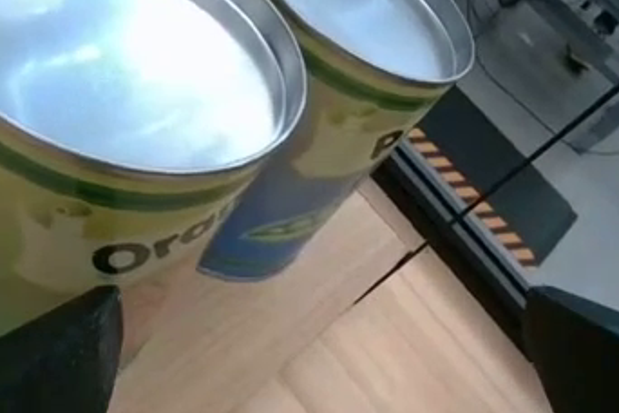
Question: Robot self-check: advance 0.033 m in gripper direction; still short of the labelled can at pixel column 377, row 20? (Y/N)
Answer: Y.

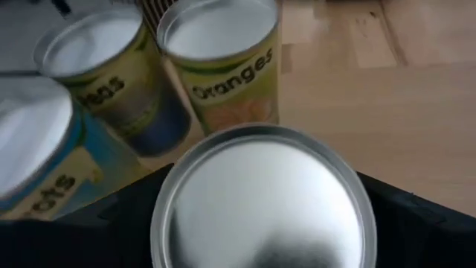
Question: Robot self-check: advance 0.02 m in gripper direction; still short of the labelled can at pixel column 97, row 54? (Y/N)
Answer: Y.

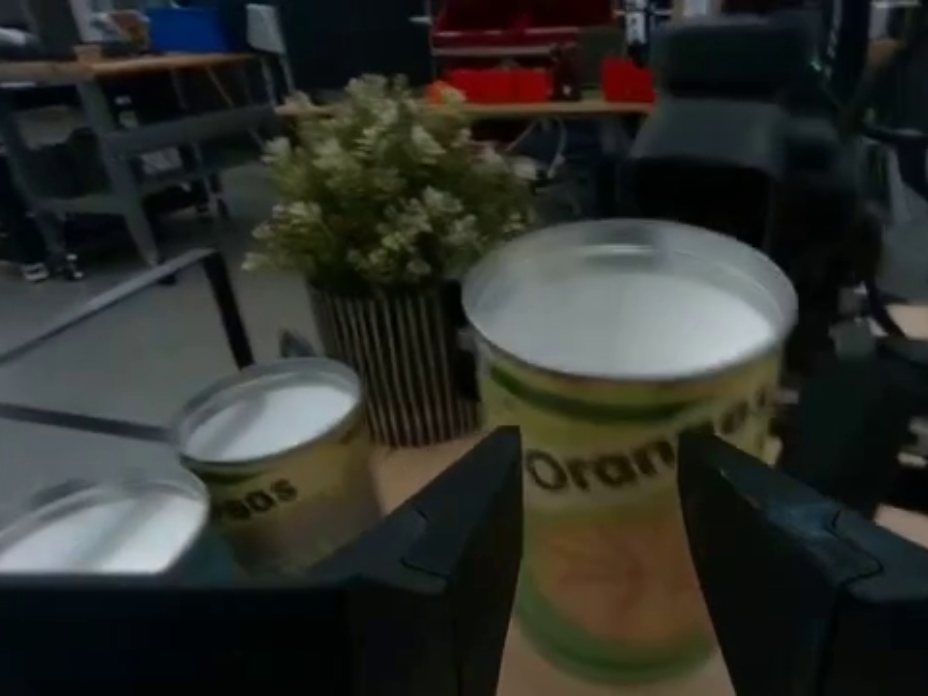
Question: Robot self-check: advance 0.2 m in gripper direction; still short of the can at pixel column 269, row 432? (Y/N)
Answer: N.

